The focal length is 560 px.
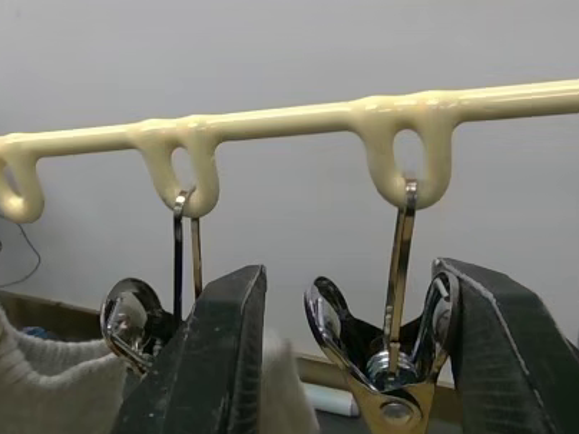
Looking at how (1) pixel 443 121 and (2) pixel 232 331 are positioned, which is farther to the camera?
(1) pixel 443 121

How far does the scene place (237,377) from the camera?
0.227ft

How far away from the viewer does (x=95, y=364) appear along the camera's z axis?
159 millimetres

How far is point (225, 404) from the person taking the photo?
2.53 inches

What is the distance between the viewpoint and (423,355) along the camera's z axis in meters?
0.107

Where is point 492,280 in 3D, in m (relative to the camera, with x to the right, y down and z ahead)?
(0.033, 0.010, 0.091)

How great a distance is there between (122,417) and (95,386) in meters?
0.104

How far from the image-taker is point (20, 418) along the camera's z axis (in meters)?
0.156

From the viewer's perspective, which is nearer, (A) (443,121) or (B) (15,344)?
(A) (443,121)

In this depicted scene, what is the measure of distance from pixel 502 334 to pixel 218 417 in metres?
0.039

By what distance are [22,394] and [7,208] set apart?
5.2 centimetres

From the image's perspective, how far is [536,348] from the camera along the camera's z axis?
70 mm

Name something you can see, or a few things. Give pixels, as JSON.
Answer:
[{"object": "empty metal clip", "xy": [396, 401]}, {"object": "hanger bar", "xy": [317, 118]}]

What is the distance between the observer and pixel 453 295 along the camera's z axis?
3.75 inches

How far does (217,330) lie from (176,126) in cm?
6.4

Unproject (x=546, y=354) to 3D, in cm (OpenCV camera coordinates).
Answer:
(3.2, 1.7, 6.9)

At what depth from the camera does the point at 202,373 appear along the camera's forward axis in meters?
0.068
